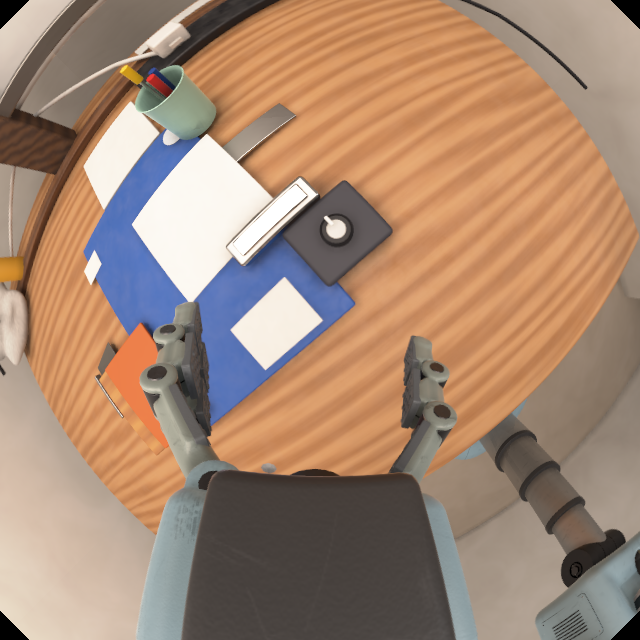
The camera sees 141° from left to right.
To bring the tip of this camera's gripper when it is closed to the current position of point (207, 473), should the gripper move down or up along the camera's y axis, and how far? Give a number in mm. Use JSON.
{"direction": "down", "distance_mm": 23}

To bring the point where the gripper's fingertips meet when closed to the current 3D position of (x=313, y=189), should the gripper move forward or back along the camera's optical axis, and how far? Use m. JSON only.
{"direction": "forward", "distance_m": 0.197}

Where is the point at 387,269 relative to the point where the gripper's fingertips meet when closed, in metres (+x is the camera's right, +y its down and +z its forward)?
(0.112, -0.091, 0.244)

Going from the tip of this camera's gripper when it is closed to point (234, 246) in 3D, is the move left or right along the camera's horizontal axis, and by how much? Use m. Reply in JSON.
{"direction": "left", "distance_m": 0.119}

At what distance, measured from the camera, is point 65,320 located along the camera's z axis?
1.653 feet

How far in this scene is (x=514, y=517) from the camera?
1105 mm

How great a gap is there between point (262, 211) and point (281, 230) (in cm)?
4.1

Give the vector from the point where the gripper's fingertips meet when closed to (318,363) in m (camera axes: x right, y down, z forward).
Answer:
(0.005, 0.059, 0.281)

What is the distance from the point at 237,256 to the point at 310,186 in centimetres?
14.9

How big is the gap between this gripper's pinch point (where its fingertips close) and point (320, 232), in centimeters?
24.6

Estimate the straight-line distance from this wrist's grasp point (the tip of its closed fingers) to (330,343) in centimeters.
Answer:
27.6

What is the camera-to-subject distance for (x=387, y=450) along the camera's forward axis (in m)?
0.440

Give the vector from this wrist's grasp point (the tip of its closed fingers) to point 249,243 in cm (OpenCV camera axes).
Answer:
(-9.4, -12.4, 21.2)

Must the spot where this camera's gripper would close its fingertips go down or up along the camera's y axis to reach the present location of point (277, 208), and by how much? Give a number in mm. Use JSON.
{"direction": "up", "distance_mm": 171}

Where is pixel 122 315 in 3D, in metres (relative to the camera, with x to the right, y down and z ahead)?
(-0.429, -0.010, 0.453)

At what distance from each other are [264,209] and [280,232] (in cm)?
4.2

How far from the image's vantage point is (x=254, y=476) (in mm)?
31

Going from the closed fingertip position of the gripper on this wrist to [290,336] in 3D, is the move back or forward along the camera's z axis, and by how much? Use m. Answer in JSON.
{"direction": "forward", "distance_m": 0.265}

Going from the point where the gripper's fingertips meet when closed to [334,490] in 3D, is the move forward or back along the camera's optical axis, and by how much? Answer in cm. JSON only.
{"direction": "back", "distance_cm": 11.5}

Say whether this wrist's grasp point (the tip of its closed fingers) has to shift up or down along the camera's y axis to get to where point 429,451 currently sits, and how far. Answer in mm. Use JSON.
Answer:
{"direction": "down", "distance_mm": 34}
